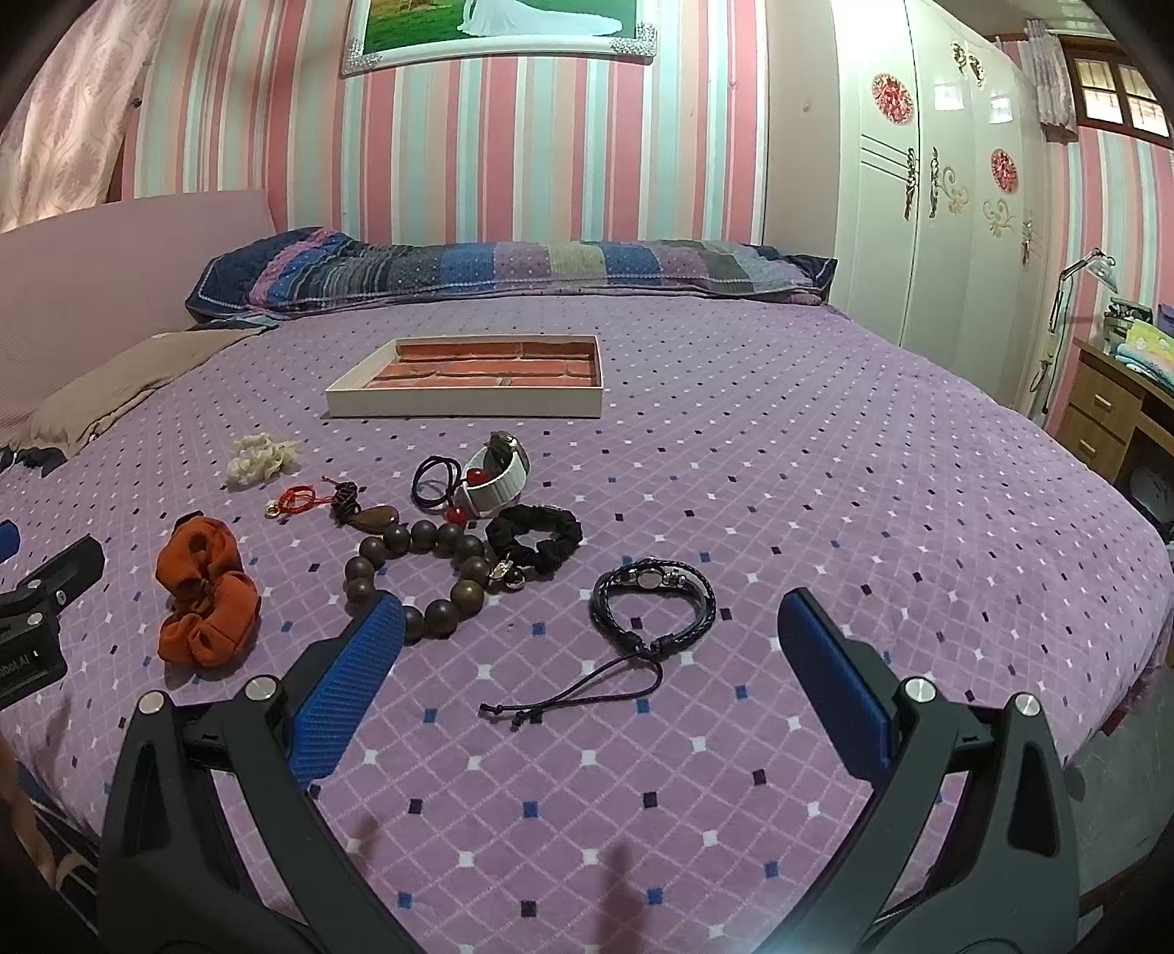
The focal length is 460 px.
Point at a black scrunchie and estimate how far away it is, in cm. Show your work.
Location: (519, 518)
Opposite edges: (493, 519), (574, 550)
Size in pixels = √((574 − 493)² + (550 − 519)²) = 87 px
Physical size ≈ 5.6 cm
Depth = focal length × physical size ÷ size in pixels = 460 × 5.6 ÷ 87 = 29.6 cm
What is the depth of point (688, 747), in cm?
18.1
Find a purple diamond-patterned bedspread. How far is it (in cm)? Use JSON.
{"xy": [772, 448], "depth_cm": 43.5}
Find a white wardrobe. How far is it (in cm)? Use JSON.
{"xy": [907, 150], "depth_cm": 103.4}
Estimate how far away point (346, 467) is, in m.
0.375
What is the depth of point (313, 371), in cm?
65.8
